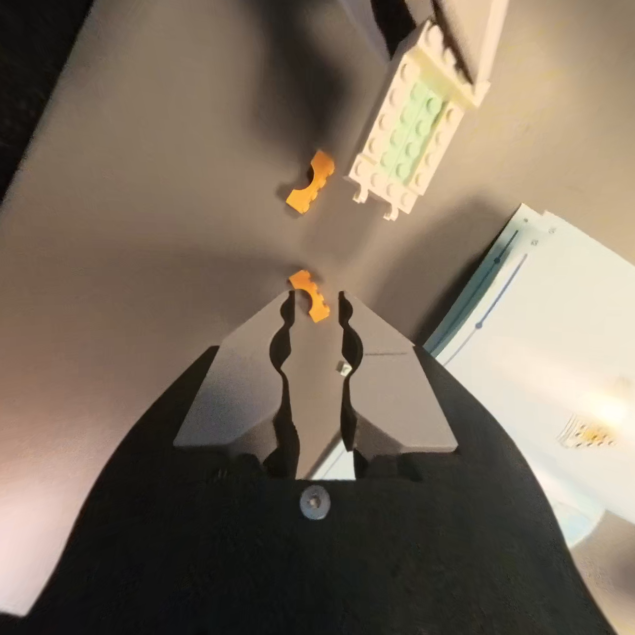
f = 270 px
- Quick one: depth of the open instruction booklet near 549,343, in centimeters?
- approximately 12.6 centimeters
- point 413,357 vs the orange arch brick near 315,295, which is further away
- the orange arch brick near 315,295
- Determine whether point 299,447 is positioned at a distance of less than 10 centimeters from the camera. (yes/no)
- no
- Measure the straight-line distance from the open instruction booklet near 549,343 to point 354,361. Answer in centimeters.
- approximately 9.8 centimeters
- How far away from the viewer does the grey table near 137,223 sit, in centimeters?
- approximately 17.1 centimeters
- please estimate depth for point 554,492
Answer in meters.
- approximately 0.178 meters
